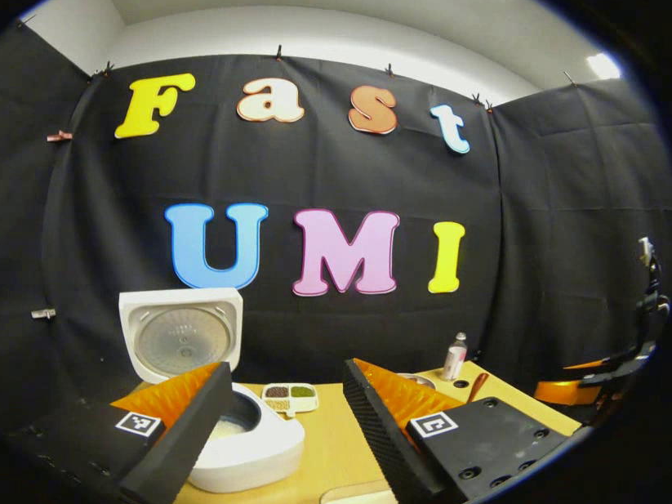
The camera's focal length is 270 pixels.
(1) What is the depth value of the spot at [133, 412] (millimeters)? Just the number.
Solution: 58
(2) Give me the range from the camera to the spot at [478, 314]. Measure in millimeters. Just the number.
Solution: 1009
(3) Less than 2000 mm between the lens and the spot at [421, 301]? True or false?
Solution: True.
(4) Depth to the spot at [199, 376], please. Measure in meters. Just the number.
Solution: 0.113
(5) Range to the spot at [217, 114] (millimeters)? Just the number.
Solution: 714
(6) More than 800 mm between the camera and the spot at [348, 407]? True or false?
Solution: False.
